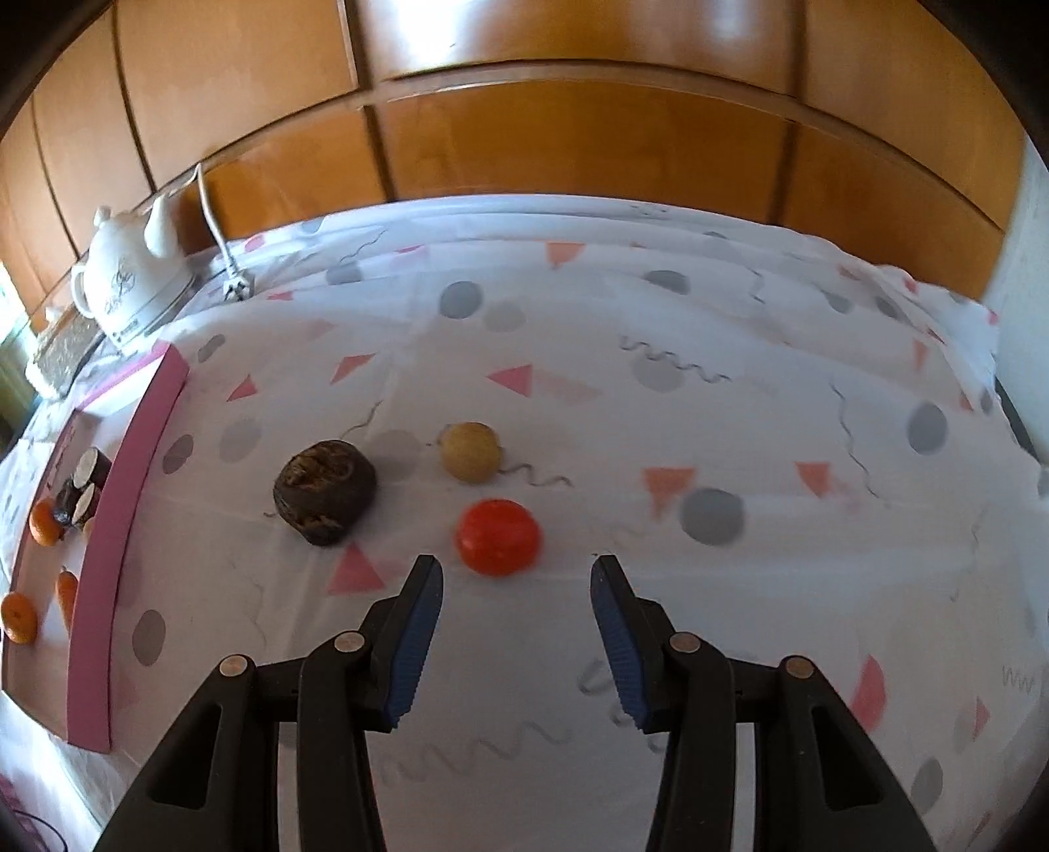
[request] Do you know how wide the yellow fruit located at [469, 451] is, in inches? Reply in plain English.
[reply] The yellow fruit located at [469, 451] has a width of 1.0in.
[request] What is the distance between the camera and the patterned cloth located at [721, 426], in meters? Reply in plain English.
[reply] The estimated depth of the patterned cloth located at [721, 426] from the camera is 0.184m.
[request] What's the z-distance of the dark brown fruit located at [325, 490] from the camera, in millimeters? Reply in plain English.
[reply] Along the camera's viewing axis, the dark brown fruit located at [325, 490] is 149mm out.
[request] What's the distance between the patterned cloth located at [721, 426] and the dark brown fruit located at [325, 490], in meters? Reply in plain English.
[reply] Going straight from the patterned cloth located at [721, 426] to the dark brown fruit located at [325, 490] covers 0.185m.
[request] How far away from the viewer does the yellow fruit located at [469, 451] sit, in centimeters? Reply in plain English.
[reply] From the lens, the yellow fruit located at [469, 451] is about 16.3cm away.
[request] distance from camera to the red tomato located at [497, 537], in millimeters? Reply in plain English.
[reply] The depth of the red tomato located at [497, 537] is 138mm.
